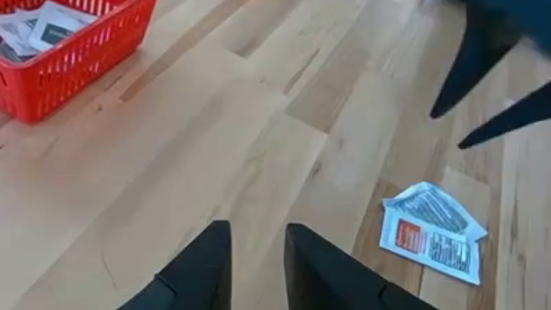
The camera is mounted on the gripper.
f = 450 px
**Camera distance of pixel [65, 132]? Answer in centimeters. Round it.**
roughly 27 centimetres

**Camera distance of pixel [297, 77]? Answer in centimeters. Round it.**
roughly 39 centimetres

**Camera distance of pixel [36, 210]? Answer in centimeters. Round it.**
roughly 23 centimetres

**Camera distance of pixel [469, 268]? Answer in centimeters. Round it.**
roughly 29 centimetres

**Camera distance of pixel [532, 266]? Answer in centimeters. Round it.**
roughly 31 centimetres

**Camera distance of pixel [149, 57]? Answer in centimeters. Round it.**
roughly 35 centimetres

**Give me the range from the camera to pixel [331, 59]. Answer in centimeters. Round it.**
roughly 42 centimetres

